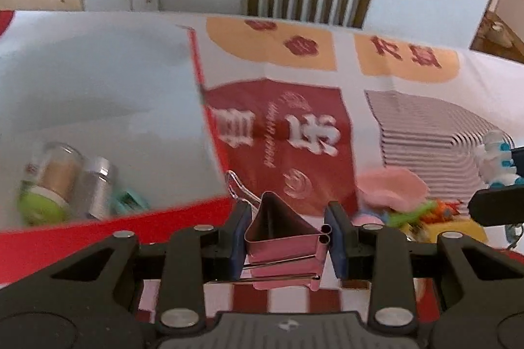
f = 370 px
**Which one's further back, the pink binder clip at (287, 250) or the pink bowl at (390, 186)? Answer in a sentence.**
In this photo, of the pink binder clip at (287, 250) and the pink bowl at (390, 186), the more distant one is the pink bowl.

**The pink bowl at (390, 186): how long? In m, please. Roughly is fine. Answer in a sentence.**
The true length of the pink bowl at (390, 186), not its pixel size, is 0.08 m.

